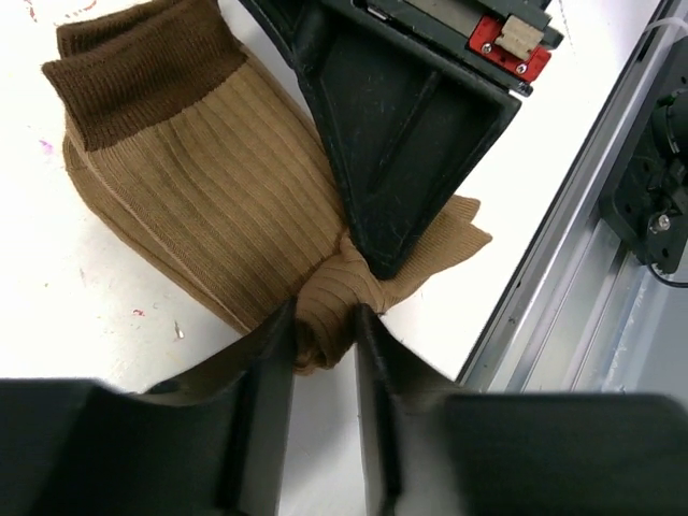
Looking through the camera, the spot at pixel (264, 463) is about nine centimetres away.
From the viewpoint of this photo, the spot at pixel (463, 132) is twelve centimetres away.
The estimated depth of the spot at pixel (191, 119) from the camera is fifteen centimetres.
